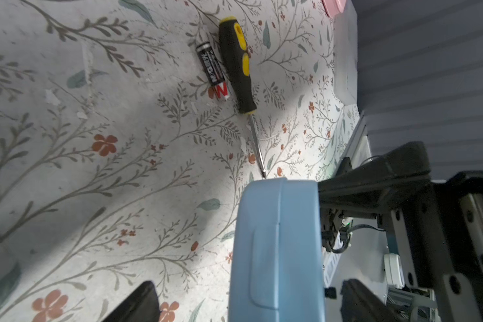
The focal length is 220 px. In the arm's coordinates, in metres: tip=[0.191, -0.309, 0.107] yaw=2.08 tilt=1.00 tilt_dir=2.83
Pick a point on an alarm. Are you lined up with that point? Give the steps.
Alarm: at (273, 260)
Spot straight below the gripper: (247, 291)
Offset right in the picture ≈ -0.008 m (measured in the arm's xy plane; from this camera angle, the point appears right of the landing spot)
Offset up in the picture ≈ 0.017 m
Picture right, in the arm's axes = (cos(yaw), sin(yaw)) = (cos(2.08), sin(2.08)) = (-0.487, 0.873)
Picture up, in the arm's axes = (-sin(yaw), cos(yaw)) = (-0.873, -0.487)
Move = offset right × picture right + offset up × picture up = -0.008 × (-0.487, 0.873) + 0.017 × (-0.873, -0.487) = (-0.011, -0.015) m
Target = tip + move = (0.191, -0.309) + (-0.011, -0.015) = (0.180, -0.324) m
Length of the move = √((-0.011)² + (-0.015)²) = 0.019 m
Lined up (within 0.02 m)? 0.019 < 0.02, so yes
